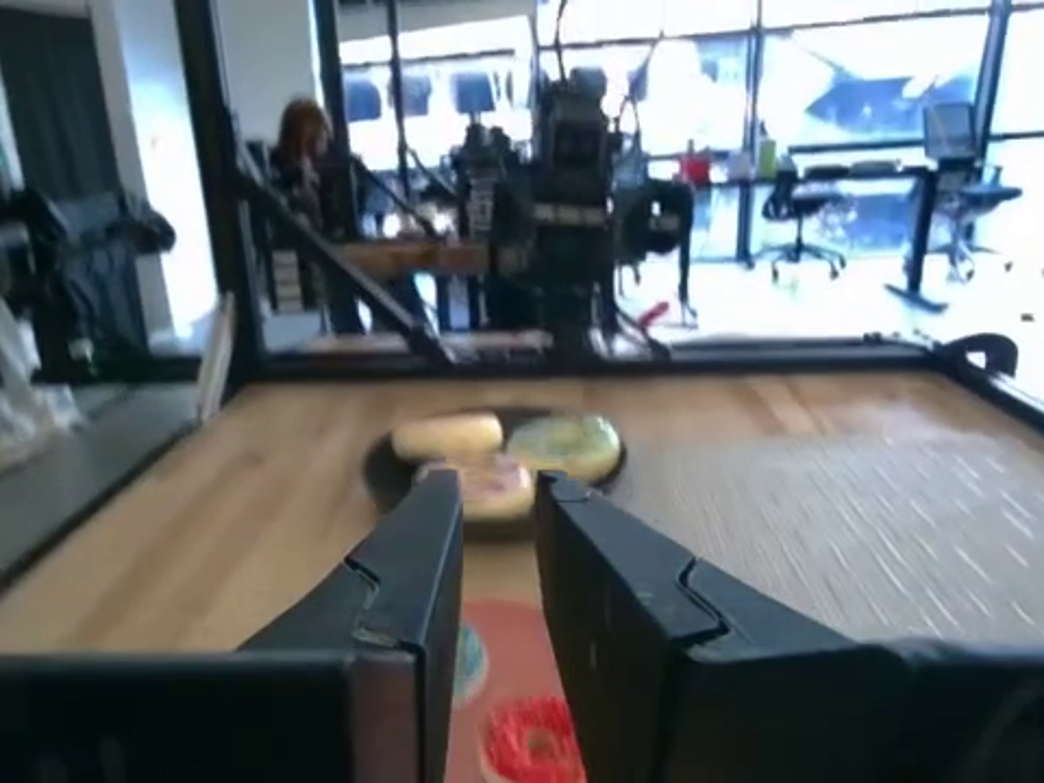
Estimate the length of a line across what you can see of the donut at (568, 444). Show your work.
Physical size: about 8.1 cm
Edge pixels: (507, 449), (620, 449)
Apparent size = 620 - 507 = 113 px
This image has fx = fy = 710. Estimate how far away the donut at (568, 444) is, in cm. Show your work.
Distance from the camera = focal length * physical size / apparent size = 710 * 8.1 / 113 = 50.9 cm
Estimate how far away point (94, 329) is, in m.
0.872
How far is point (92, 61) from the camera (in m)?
3.118
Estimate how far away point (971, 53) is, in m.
4.003
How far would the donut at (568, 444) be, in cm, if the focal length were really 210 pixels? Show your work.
Distance from the camera = focal length * physical size / apparent size = 210 * 8.1 / 113 = 15.1 cm
